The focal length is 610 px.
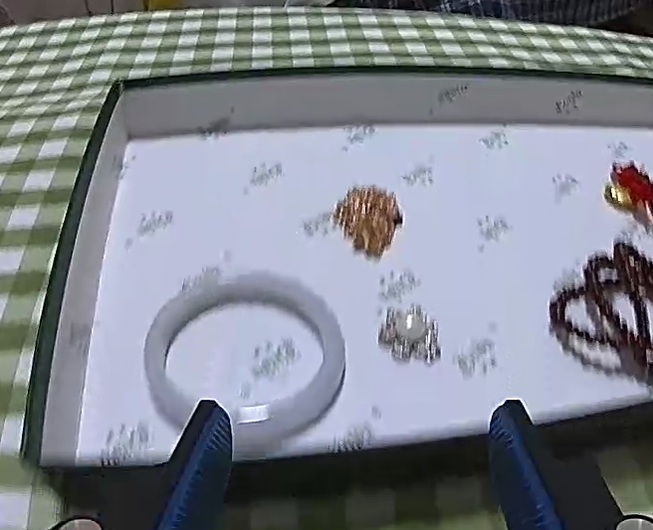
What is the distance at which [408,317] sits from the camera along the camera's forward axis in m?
0.224

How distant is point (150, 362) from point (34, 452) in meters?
0.060

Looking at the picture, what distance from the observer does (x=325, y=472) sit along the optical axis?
0.167 metres

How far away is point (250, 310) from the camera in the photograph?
0.230 metres

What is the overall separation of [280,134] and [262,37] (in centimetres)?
17.3

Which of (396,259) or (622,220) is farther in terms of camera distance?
(622,220)

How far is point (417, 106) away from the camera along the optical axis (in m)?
0.324

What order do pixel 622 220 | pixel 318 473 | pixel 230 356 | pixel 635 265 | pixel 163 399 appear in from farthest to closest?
pixel 622 220 → pixel 635 265 → pixel 230 356 → pixel 163 399 → pixel 318 473

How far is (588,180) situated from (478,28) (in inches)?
9.62

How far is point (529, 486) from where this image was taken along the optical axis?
9.0 cm

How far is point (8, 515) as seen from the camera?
0.167 m

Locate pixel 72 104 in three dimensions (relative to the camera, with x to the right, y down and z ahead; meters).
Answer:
(-0.159, -0.099, 0.351)

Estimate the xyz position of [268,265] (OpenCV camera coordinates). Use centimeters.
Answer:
(-2.4, 0.0, 24.9)

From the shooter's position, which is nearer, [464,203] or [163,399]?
[163,399]

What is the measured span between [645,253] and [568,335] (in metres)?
0.074

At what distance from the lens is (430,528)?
17.3 cm

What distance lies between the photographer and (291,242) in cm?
26.0
